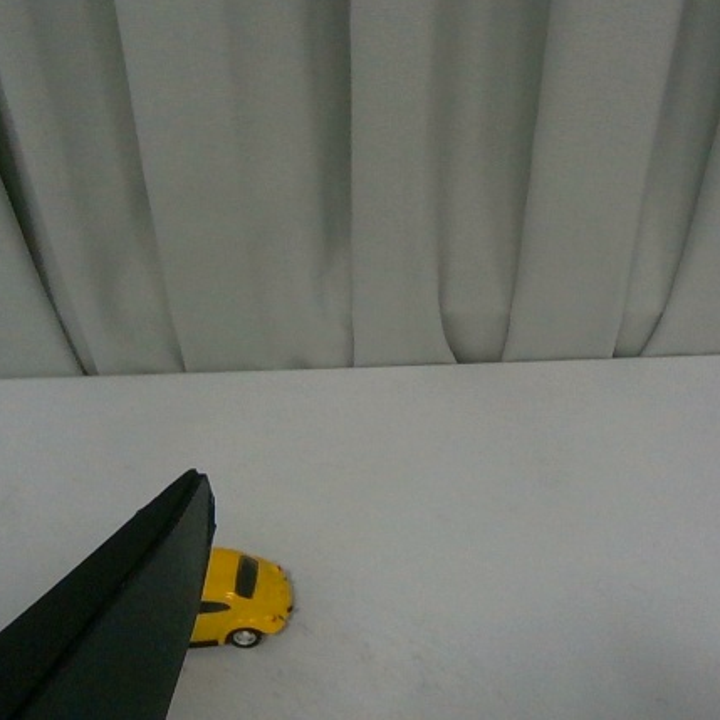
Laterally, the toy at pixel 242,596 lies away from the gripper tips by 89 mm to the left.
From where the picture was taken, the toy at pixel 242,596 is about 345 mm away.
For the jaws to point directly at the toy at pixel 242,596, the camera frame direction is down.
